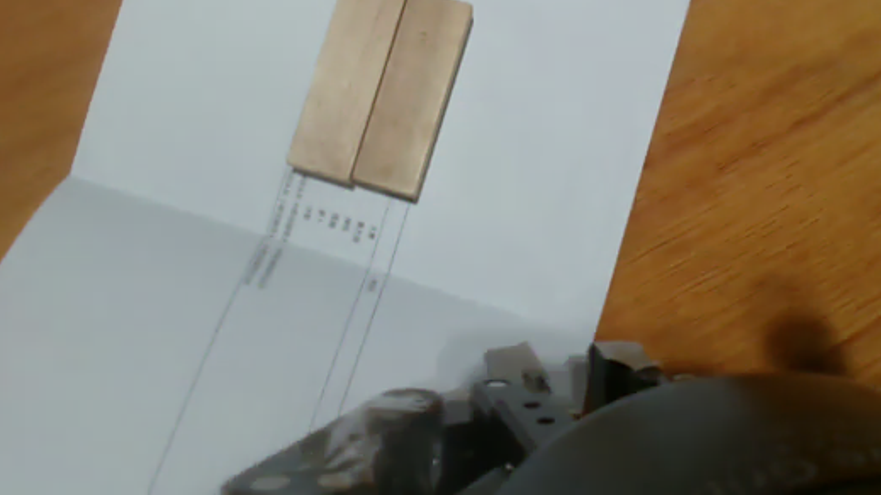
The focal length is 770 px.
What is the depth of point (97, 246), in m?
0.29
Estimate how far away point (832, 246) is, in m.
0.29
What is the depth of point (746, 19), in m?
0.30
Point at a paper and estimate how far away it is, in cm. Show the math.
Pixel: (221, 294)
Edge pixels: (74, 171), (597, 319)
Span in pixels = √((597 − 74)² + (319 − 171)²) = 544 px
Real span ≈ 20.8 cm
Distance = focal length × real span ÷ span in pixels = 770 × 20.8 ÷ 544 = 29.4 cm
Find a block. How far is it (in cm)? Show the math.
Pixel: (369, 9)
Edge pixels: (315, 69), (376, 88)
Span in pixels = √((376 − 315)² + (88 − 69)²) = 64 px
Real span ≈ 2.4 cm
Distance = focal length × real span ÷ span in pixels = 770 × 2.4 ÷ 64 = 28.9 cm
